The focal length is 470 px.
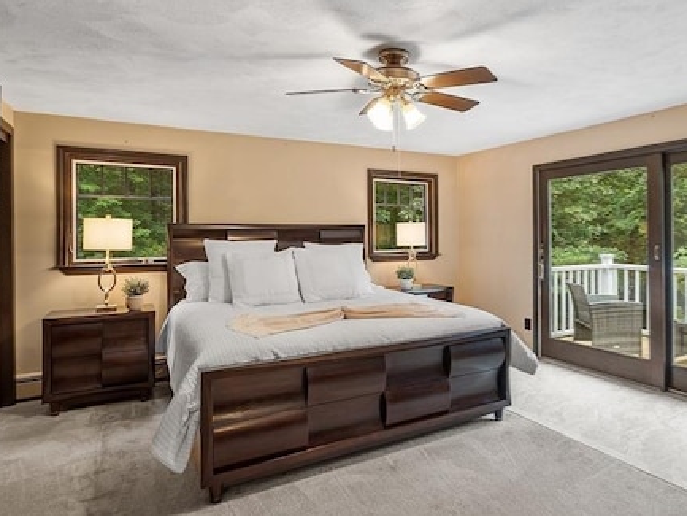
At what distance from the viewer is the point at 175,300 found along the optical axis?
4.35 metres

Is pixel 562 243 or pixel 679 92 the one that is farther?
pixel 562 243

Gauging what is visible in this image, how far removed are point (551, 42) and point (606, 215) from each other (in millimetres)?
2399

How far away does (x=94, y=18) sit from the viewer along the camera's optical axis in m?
2.32

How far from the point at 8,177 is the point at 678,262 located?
5350 mm

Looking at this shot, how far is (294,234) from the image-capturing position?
489cm

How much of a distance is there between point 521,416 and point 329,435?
1.47m

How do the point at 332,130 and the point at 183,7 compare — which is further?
the point at 332,130

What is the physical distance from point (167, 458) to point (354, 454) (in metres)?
1.03

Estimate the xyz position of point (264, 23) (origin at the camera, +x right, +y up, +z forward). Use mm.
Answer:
(-370, 1127, 2270)

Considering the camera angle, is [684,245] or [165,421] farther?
[684,245]

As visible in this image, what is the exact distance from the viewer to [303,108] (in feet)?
12.4

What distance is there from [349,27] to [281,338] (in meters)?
1.65

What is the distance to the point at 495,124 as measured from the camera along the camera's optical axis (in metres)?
4.16

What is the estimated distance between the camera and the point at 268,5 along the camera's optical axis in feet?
6.86

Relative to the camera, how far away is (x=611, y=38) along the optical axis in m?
2.27

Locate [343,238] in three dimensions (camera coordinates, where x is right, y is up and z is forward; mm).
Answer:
(23, 211, 5100)

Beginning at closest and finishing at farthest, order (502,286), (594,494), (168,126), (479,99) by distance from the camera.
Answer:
(594,494), (479,99), (168,126), (502,286)

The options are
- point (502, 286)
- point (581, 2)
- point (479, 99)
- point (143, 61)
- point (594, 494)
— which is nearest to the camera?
point (581, 2)

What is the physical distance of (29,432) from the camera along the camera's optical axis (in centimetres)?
347

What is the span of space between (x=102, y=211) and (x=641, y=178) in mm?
4785

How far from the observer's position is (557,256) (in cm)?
466

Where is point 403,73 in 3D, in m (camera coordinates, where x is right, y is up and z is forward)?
(0.34, 1.03, 2.56)
